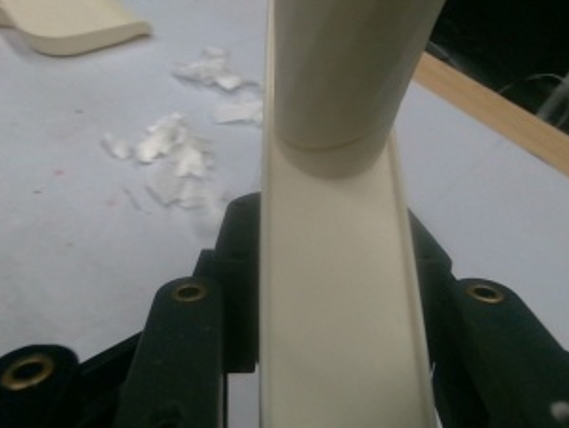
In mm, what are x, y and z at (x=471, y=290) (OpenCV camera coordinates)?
(33, 14, 73)

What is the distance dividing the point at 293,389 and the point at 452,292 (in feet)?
0.106

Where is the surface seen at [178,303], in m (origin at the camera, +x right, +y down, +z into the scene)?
(-0.018, 0.015, 0.069)

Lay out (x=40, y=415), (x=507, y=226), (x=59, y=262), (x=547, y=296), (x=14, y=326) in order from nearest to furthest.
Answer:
1. (x=40, y=415)
2. (x=14, y=326)
3. (x=59, y=262)
4. (x=547, y=296)
5. (x=507, y=226)

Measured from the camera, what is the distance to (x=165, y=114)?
0.318 m

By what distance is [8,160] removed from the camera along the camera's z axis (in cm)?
26.7

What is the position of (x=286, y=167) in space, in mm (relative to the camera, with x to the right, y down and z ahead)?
(0, -10, 91)

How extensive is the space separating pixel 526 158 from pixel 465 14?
5.457 ft

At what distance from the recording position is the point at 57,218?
24.5 centimetres

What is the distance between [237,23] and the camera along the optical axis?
16.54 inches

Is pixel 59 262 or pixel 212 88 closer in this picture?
pixel 59 262

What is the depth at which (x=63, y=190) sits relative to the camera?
0.259 metres

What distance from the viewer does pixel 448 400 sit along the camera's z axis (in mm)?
70

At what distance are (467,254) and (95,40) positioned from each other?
1.119ft

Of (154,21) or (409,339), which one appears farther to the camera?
(154,21)

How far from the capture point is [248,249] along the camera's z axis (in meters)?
0.086

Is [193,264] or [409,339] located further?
[193,264]

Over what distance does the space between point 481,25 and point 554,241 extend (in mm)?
1694

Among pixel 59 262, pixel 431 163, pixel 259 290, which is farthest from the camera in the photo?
pixel 431 163

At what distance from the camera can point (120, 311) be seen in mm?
215

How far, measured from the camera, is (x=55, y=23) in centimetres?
37.2

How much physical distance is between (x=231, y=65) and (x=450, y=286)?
342 millimetres

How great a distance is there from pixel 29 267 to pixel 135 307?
6.4 cm
